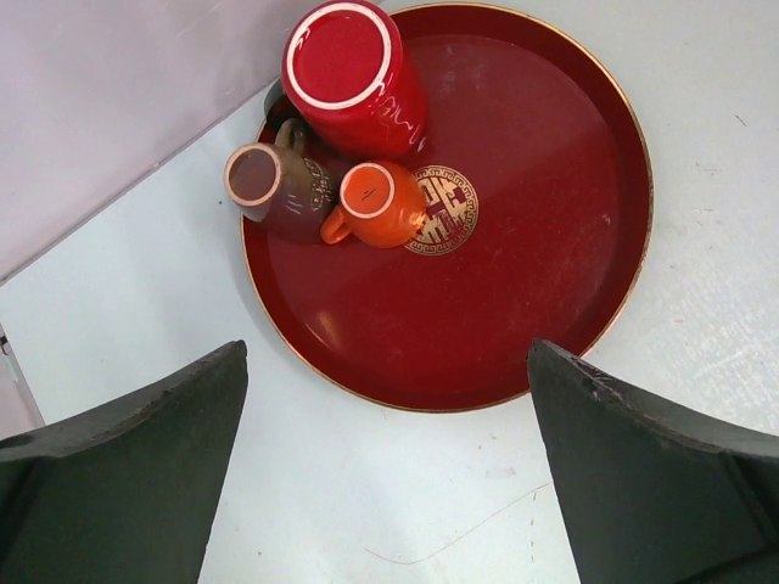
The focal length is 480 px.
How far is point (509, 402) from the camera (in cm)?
35.5
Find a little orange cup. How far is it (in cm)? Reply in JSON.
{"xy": [375, 203], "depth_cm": 32.4}
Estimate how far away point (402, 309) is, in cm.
37.3
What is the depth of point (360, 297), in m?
0.381
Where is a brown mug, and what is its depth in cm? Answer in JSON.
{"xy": [274, 185], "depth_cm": 30.5}
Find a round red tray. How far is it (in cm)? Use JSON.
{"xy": [523, 243], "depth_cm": 35.4}
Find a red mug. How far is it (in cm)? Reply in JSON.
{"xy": [353, 73], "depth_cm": 29.7}
